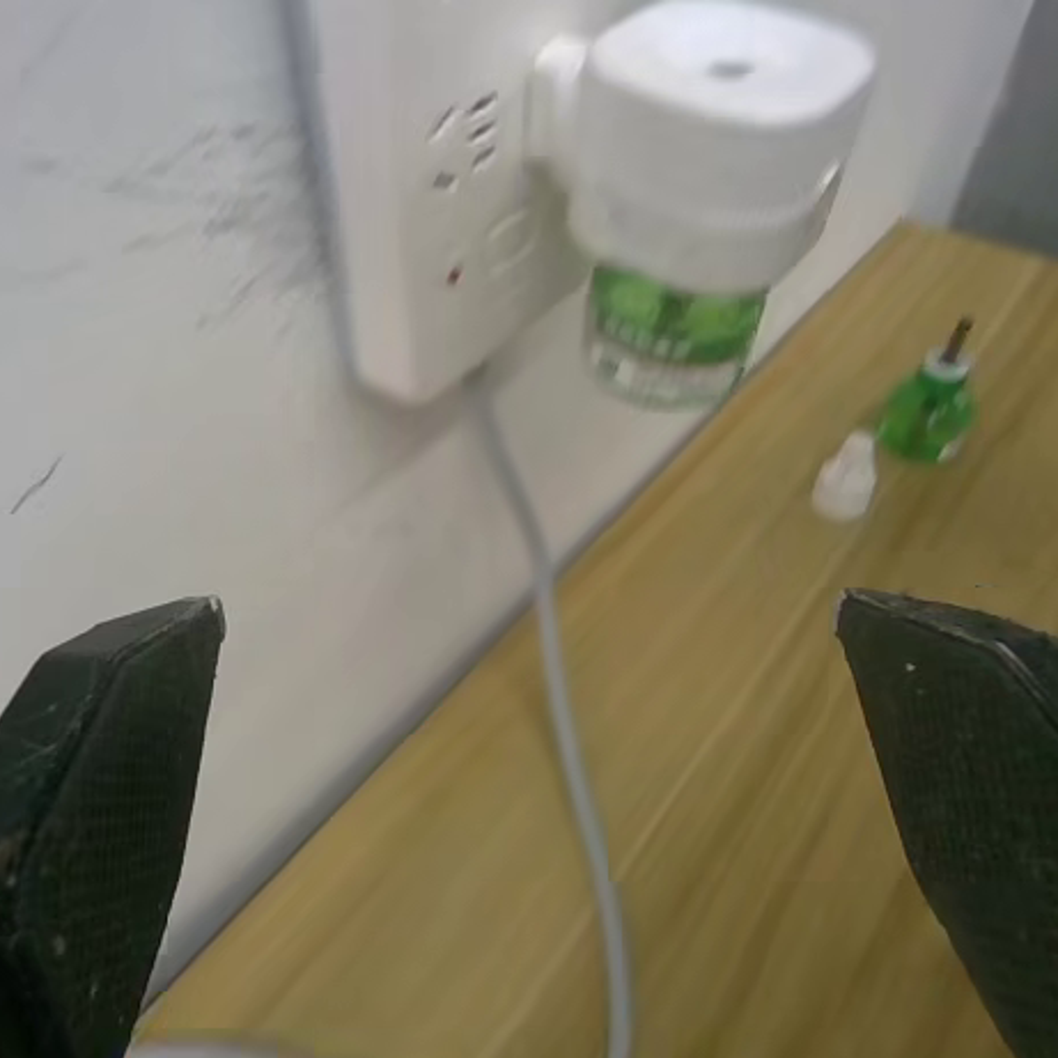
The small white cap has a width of 26 millimeters.
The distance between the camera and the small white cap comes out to 441 millimeters.
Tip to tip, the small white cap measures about 46 millimeters.
